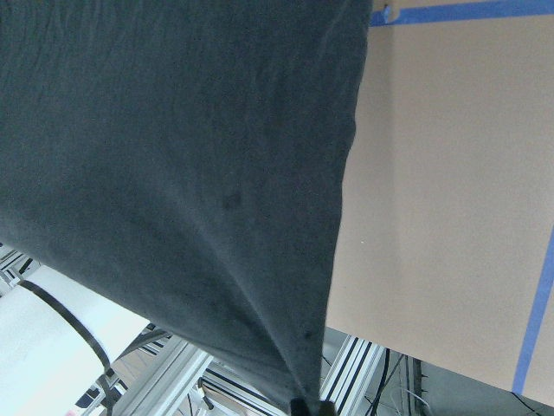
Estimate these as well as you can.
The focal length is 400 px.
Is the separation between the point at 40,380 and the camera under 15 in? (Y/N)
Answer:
Y
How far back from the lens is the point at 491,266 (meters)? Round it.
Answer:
0.34 m
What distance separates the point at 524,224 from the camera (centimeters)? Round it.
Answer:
31 cm
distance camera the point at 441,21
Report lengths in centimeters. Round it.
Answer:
26 cm
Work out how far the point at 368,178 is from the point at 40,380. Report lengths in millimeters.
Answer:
311 mm
